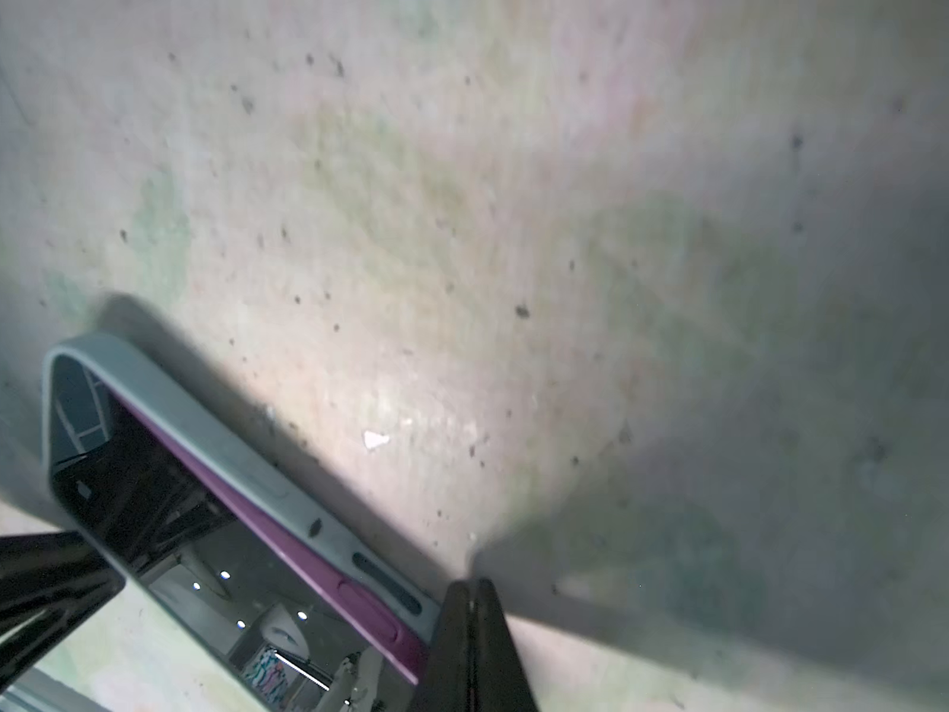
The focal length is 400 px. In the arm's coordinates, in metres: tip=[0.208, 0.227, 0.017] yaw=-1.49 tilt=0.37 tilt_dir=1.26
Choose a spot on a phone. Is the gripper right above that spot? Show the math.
Phone: at (315, 624)
Spot straight below the gripper: (468, 585)
Error right in the image: about -0.046 m
Error up in the image: about -0.024 m
Image right, in the arm's axes = (cos(yaw), sin(yaw)) = (cos(-1.49), sin(-1.49)) = (0.081, -0.997)
Image up, in the arm's axes = (-sin(yaw), cos(yaw)) = (0.997, 0.081)
Move = error right * image right + error up * image up = -0.046 * (0.081, -0.997) + (-0.024) * (0.997, 0.081) = (-0.028, 0.044) m
Goal = tip + move = (0.208, 0.227) + (-0.028, 0.044) = (0.180, 0.271) m
Length of the move = sqrt((-0.028)^2 + 0.044^2) = 0.052 m
Lined up (within 0.02 m)? 0.052 >= 0.02, so no
